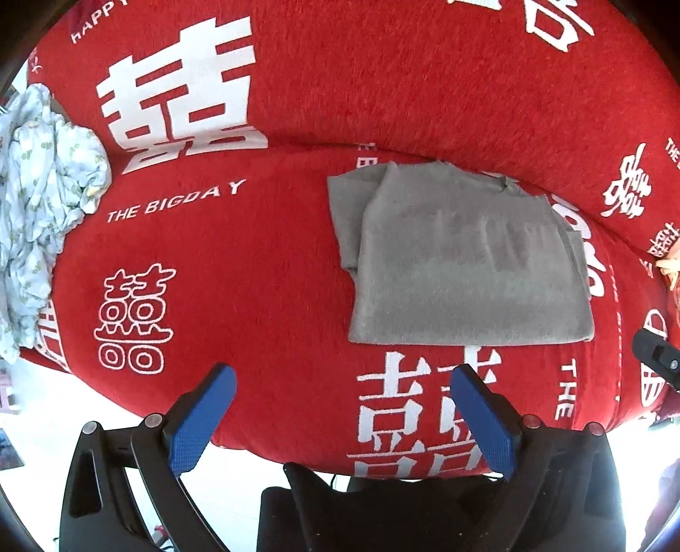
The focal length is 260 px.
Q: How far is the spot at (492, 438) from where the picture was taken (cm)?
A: around 6.9 centimeters
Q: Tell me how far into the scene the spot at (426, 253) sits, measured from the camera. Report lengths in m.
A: around 0.324 meters
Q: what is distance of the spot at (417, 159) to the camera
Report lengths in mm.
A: around 403 millimeters
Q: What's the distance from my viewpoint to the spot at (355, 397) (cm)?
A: around 30.2 centimeters
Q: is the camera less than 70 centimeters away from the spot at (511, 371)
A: yes
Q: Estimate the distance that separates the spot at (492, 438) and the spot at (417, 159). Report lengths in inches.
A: around 17.4 inches
